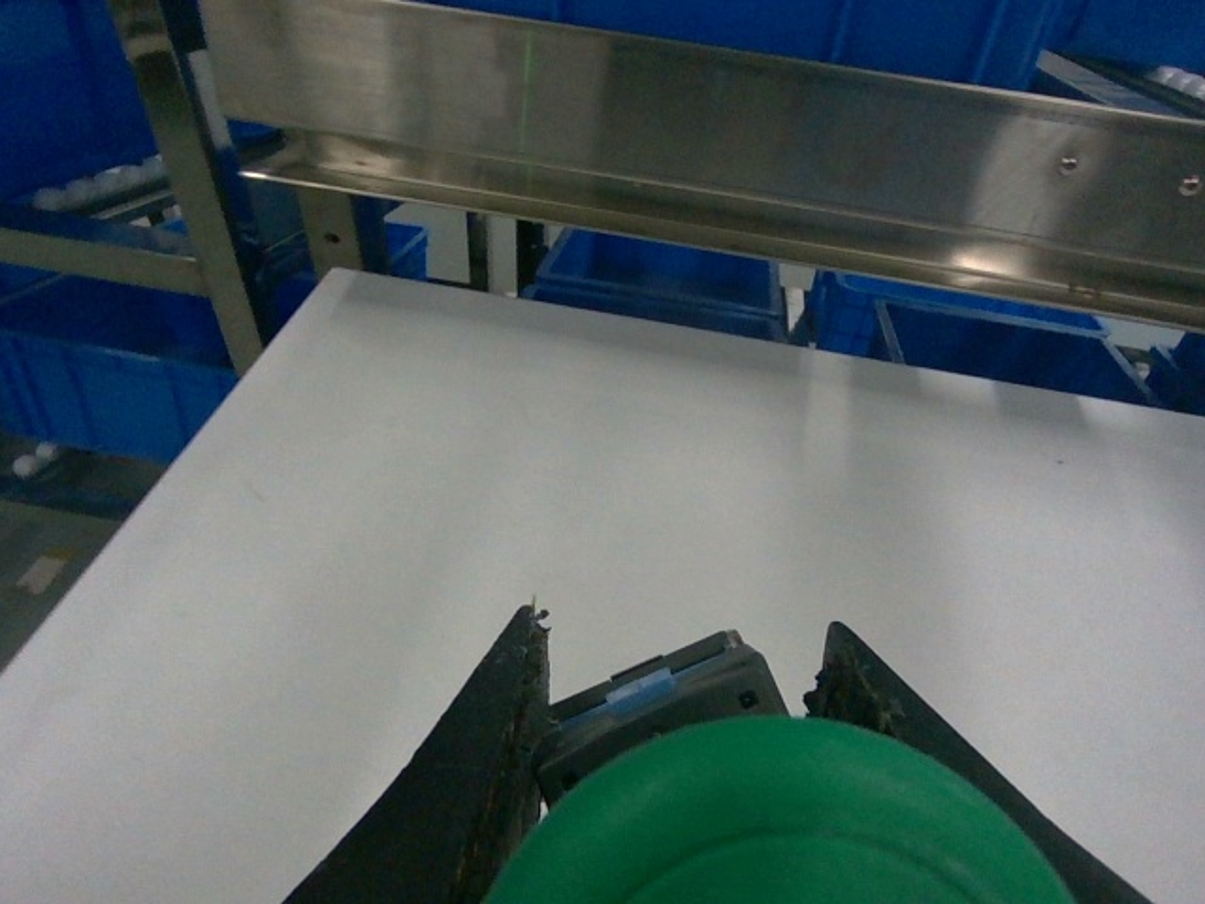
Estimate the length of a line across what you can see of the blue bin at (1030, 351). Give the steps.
Real span: about 36.1 cm
Edges: (876, 325), (1134, 370)
Span in pixels = sqrt((1134 - 876)^2 + (370 - 325)^2) = 262 px
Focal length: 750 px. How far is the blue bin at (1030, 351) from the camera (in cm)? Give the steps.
Depth = focal length * real span / span in pixels = 750 * 36.1 / 262 = 103.3 cm
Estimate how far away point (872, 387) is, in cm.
47.8
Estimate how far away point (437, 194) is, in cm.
44.7
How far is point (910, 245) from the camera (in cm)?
41.6
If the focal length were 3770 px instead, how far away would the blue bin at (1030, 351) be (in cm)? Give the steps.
Depth = focal length * real span / span in pixels = 3770 * 36.1 / 262 = 519.5 cm
